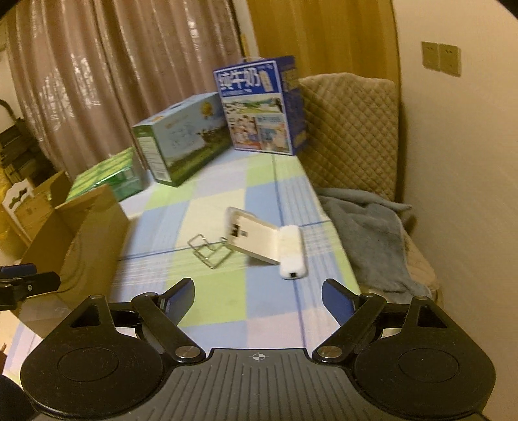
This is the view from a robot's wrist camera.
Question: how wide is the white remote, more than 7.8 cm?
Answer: nope

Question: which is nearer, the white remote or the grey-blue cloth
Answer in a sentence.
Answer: The white remote is nearer the lens.

